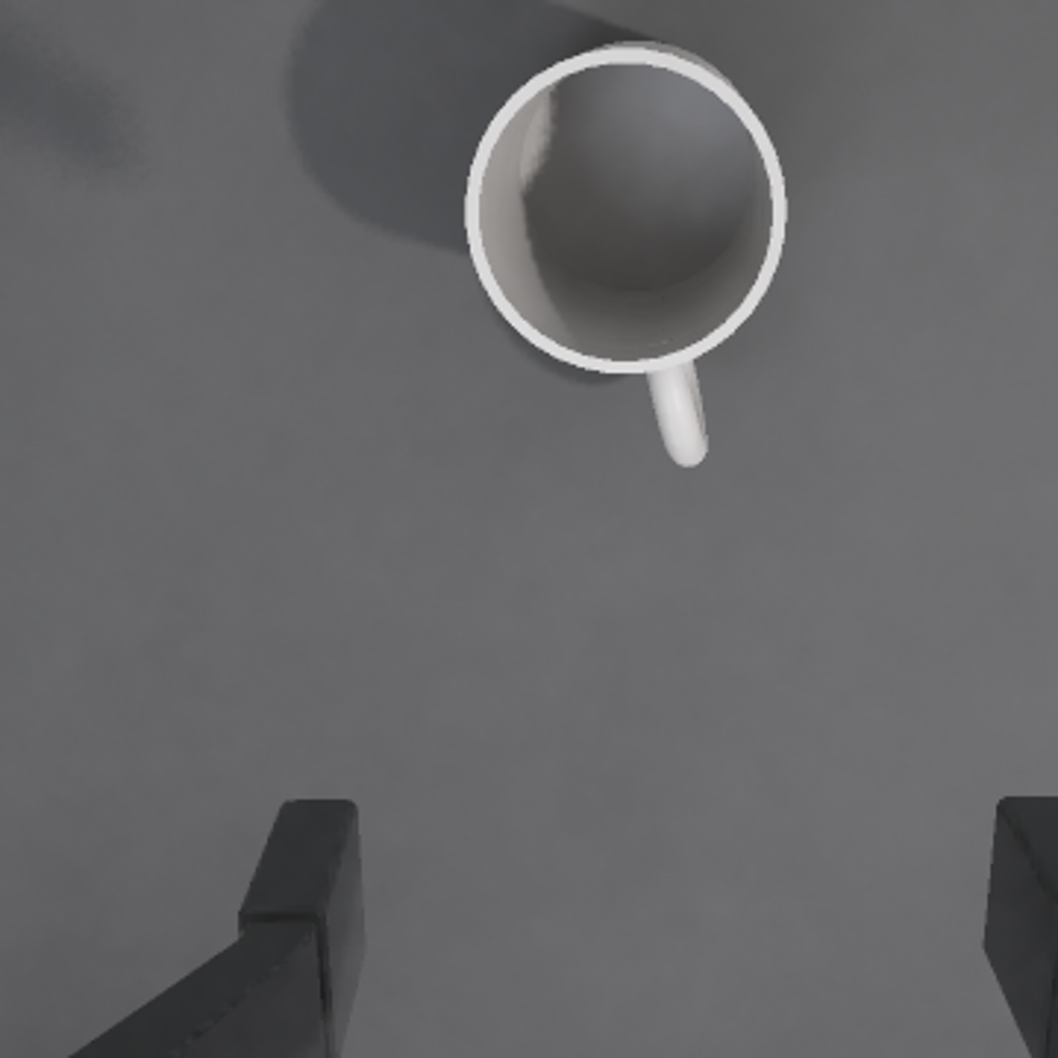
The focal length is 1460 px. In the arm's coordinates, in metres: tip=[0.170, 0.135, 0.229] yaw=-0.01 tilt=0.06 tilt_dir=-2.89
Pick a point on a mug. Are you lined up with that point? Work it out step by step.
Mug: pixel (630, 218)
Spot straight below the gripper: (678, 402)
Offset right in the image ≈ -0.014 m
Offset up in the image ≈ 0.034 m
Image right, in the arm's axes = (cos(yaw), sin(yaw)) = (cos(-0.01), sin(-0.01)) = (1.000, -0.010)
Image up, in the arm's axes = (-sin(yaw), cos(yaw)) = (0.010, 1.000)
Move = offset right · image right + offset up · image up = -0.014 · (1.000, -0.010) + 0.034 · (0.010, 1.000) = (-0.014, 0.034) m
New position = tip + move = (0.170, 0.135) + (-0.014, 0.034) = (0.156, 0.169) m
Distance to move = √((-0.014)² + 0.034²) = 0.037 m
Lined up (within 0.02 m)? 0.037 ≥ 0.02, so no
